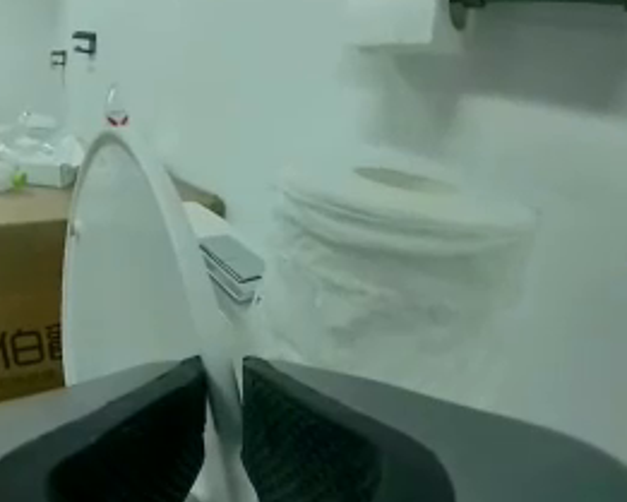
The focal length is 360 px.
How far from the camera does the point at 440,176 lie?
1.195 feet

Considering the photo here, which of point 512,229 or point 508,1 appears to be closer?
point 512,229

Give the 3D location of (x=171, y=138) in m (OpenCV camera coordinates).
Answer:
(-0.338, -0.270, 0.797)

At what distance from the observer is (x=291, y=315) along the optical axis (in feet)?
0.442

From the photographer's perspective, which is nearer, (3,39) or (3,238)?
(3,238)

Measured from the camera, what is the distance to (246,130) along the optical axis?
58.0 cm

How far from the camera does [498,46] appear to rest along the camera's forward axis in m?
0.291

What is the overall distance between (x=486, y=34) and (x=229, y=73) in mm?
446

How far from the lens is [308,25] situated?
1.431 ft

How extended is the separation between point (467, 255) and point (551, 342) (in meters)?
0.285

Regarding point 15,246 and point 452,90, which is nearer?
point 452,90

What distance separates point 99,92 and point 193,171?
100.1cm

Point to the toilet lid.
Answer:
(130, 275)

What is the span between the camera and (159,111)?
2.727ft

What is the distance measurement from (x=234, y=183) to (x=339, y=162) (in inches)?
9.85

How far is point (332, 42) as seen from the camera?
41.8 cm

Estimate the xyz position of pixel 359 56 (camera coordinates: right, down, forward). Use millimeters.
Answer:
(62, -226, 397)

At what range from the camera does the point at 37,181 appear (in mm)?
579
